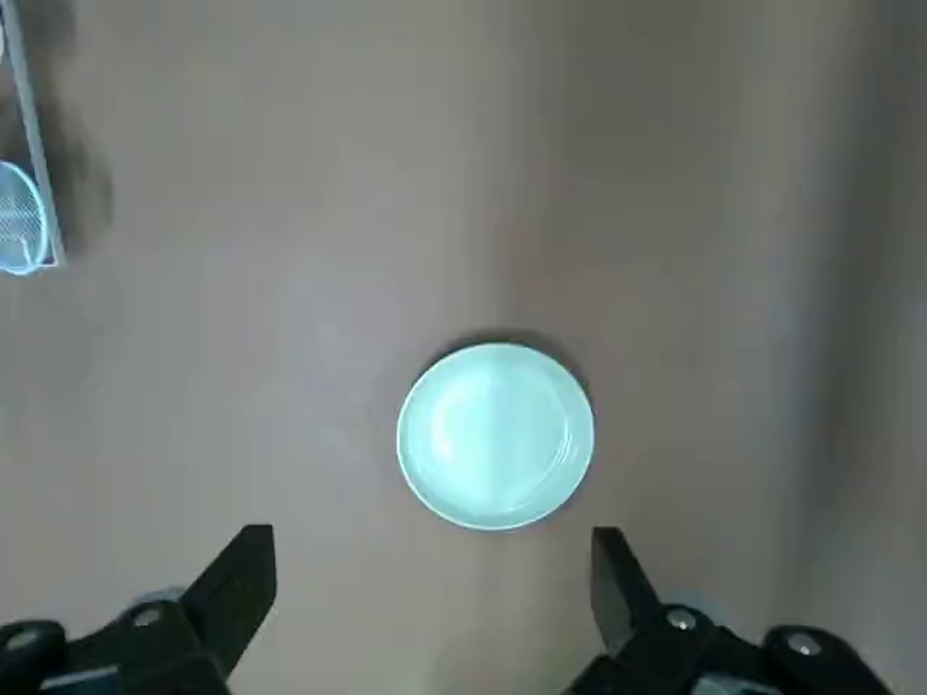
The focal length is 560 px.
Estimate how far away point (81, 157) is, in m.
0.523
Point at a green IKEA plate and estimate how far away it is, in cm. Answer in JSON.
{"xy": [497, 427], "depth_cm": 58.7}
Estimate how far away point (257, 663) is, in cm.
64.2
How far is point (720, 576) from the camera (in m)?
0.632
